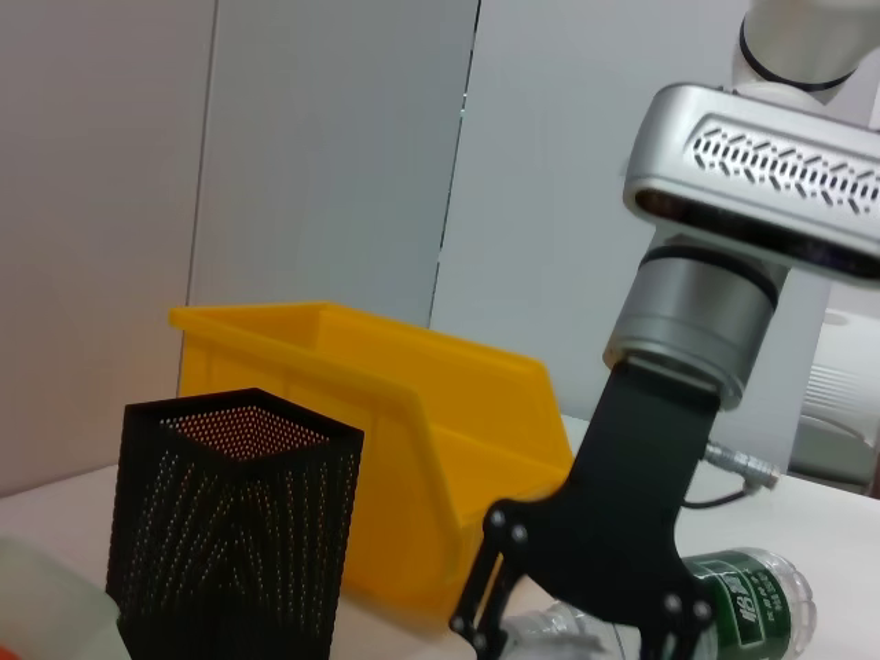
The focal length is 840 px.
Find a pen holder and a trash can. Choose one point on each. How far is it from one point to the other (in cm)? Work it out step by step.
Pen holder: at (234, 530), depth ≈ 31.2 cm
Trash can: at (399, 414), depth ≈ 41.1 cm
Gap across the image ≈ 6.6 cm
Depth gap = 41.1 - 31.2 = 9.9 cm
Total distance = sqrt(gap across the image^2 + depth gap^2) = sqrt(6.6^2 + 9.9^2) = 11.9 cm
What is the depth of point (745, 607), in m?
0.389
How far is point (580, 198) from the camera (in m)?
0.901
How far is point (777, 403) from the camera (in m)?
0.860
